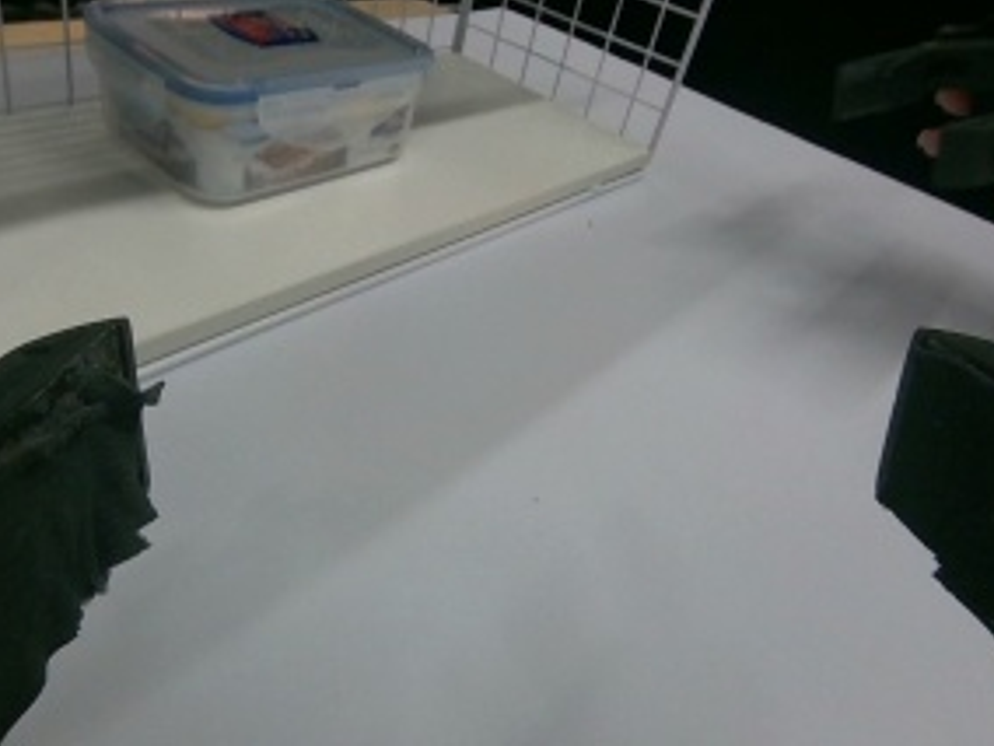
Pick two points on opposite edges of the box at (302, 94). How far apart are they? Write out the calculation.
True span ≈ 12.6 cm
Endpoints: (107, 104), (421, 89)
Span in pixels = sqrt((421 - 107)^2 + (104 - 89)^2) = 314 px
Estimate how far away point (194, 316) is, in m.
0.24
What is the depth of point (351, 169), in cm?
33.3
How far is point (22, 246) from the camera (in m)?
0.25
